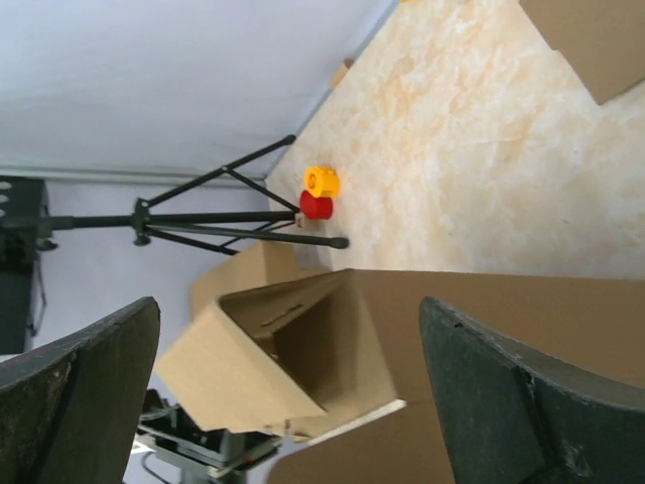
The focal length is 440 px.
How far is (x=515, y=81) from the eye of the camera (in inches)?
16.37

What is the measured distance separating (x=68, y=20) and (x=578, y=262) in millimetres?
622

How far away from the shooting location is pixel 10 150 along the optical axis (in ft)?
2.379

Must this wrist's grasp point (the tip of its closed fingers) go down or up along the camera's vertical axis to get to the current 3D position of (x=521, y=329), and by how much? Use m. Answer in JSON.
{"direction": "down", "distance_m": 0.022}

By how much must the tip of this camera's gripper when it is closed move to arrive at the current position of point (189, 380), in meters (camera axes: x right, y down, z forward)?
(-0.065, 0.058, 0.097)

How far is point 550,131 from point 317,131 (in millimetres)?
424

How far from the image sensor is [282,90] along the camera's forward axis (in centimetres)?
72.5

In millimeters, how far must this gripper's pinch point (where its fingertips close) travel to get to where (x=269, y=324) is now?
60

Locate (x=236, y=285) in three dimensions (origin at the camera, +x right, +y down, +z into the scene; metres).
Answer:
(-0.140, 0.071, 0.700)

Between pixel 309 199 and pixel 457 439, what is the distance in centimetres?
60.3

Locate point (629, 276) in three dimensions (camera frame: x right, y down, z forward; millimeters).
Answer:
(229, 26, 335)

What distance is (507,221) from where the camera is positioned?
42.6 centimetres

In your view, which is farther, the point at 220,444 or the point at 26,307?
the point at 26,307

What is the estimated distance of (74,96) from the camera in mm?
640

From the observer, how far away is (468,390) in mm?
108

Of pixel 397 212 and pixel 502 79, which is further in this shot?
pixel 397 212

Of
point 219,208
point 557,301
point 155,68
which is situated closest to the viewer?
point 557,301

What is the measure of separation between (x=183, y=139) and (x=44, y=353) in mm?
767

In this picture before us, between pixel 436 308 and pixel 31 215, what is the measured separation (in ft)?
2.445

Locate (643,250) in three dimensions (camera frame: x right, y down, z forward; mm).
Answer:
(234, 6, 327)

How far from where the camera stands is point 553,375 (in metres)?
0.084

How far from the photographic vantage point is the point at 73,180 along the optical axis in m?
0.812

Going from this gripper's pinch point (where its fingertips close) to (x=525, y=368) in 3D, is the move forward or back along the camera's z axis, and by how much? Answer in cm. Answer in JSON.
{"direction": "back", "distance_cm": 6.2}

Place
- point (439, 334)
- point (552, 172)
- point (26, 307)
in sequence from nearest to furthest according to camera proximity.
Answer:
point (439, 334) → point (552, 172) → point (26, 307)

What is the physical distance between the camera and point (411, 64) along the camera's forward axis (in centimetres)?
53.9

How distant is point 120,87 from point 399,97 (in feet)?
1.367
